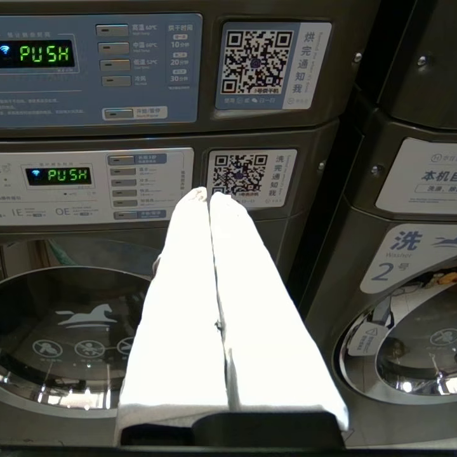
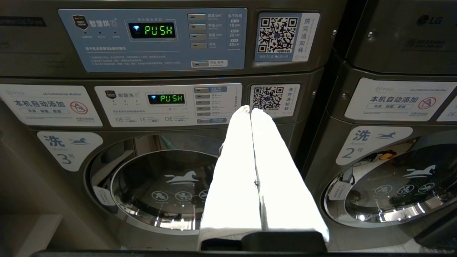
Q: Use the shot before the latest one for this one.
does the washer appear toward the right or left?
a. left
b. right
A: b.
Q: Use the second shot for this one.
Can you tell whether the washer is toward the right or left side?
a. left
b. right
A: b.
